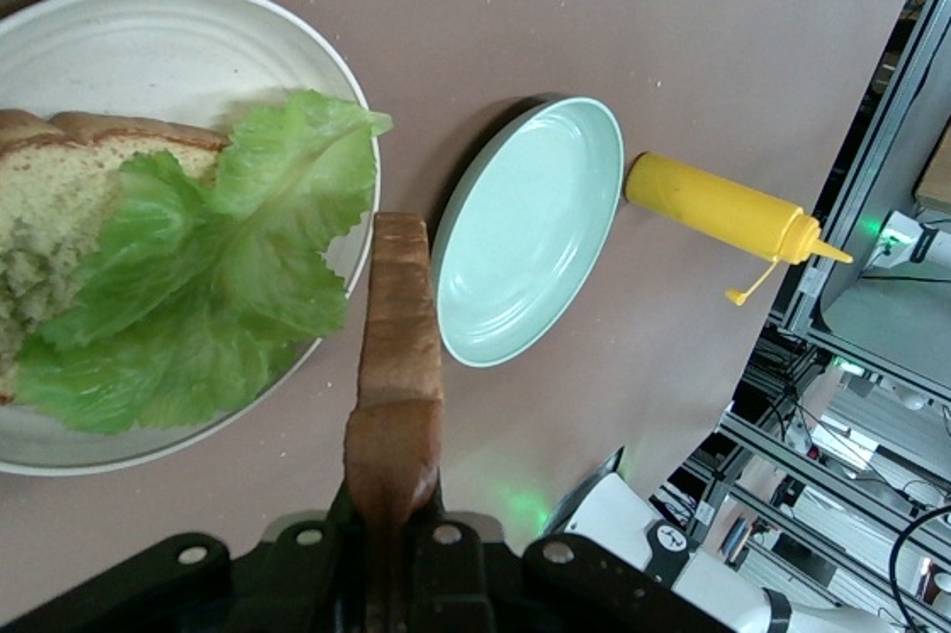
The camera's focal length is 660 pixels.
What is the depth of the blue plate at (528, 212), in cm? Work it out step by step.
True size ≈ 19.6 cm
Edge pixels: (458, 358), (588, 98)
Apparent size = √((588 − 458)² + (358 − 98)²) = 291 px
Distance = focal length × true size ÷ apparent size = 660 × 19.6 ÷ 291 = 44.5 cm
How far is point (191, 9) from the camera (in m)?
0.23
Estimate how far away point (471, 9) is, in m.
0.35
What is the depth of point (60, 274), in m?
0.23
